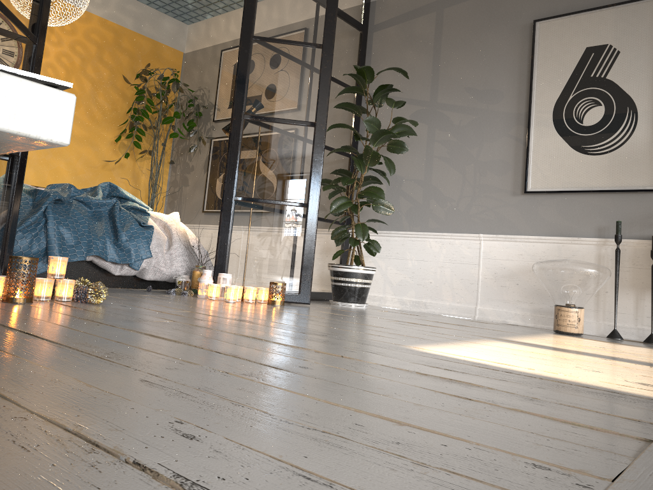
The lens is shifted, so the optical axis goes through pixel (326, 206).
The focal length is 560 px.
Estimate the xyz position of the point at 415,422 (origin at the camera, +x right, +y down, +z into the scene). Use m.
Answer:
(0.16, 0.38, 0.98)

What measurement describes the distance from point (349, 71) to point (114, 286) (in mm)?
2542

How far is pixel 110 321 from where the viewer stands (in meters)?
1.96

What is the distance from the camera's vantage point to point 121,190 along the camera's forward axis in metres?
4.13

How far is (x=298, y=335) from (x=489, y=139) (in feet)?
8.48

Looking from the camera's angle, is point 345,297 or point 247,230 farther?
point 345,297

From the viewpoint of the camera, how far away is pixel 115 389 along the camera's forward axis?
1031 mm

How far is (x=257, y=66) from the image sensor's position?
3.83 m

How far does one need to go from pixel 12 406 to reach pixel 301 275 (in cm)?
286

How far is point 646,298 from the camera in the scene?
3324 millimetres

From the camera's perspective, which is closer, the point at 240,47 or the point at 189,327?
the point at 189,327

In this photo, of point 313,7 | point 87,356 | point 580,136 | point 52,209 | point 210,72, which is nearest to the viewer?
point 87,356

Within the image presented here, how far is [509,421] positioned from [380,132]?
283 cm

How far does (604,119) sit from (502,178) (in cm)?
75

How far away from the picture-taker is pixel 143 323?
2003 mm

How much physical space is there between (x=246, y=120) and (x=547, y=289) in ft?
7.17

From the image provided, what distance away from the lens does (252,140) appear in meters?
3.78

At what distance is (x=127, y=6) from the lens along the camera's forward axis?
610cm

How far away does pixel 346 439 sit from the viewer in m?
0.85

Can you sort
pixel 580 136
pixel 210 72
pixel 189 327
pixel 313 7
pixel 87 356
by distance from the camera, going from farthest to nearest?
pixel 210 72 > pixel 313 7 > pixel 580 136 > pixel 189 327 > pixel 87 356

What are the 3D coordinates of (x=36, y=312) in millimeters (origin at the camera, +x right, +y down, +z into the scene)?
(-1046, 384, 2037)

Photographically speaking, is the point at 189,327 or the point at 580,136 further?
the point at 580,136

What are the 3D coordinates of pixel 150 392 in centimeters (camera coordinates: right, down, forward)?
(-32, 34, 103)
